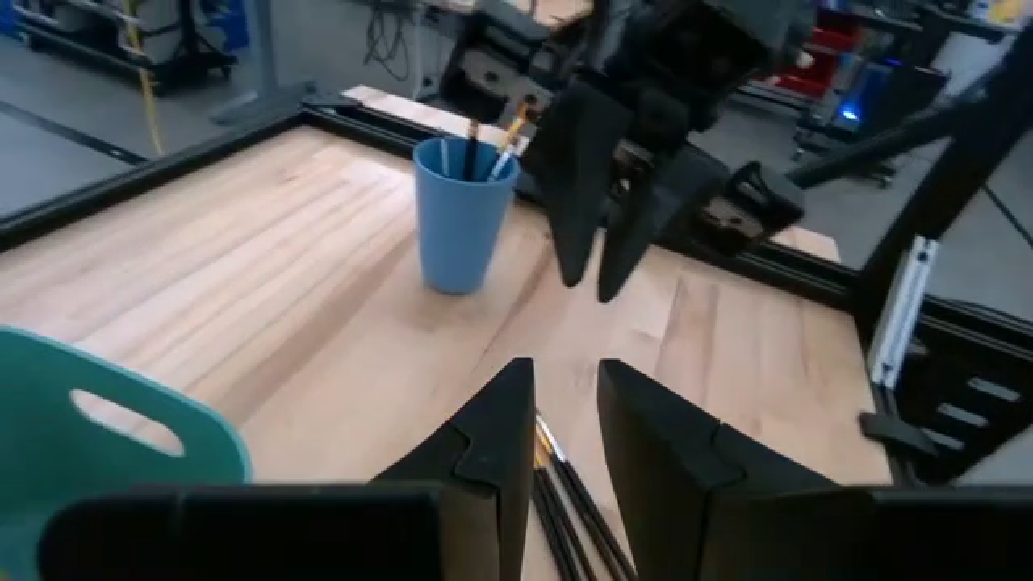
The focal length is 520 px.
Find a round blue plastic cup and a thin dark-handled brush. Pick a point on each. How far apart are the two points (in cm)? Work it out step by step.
Round blue plastic cup: at (460, 207), depth ~ 41.3 cm
Thin dark-handled brush: at (601, 531), depth ~ 32.7 cm
Gap across the image ~ 23.9 cm
Depth gap = 41.3 - 32.7 = 8.6 cm
Straight-line distance = sqrt(gap across the image**2 + depth gap**2) = sqrt(23.9**2 + 8.6**2) = 25.4 cm
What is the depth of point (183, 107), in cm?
249.9
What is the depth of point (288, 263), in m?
0.47
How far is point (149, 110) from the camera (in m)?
2.41
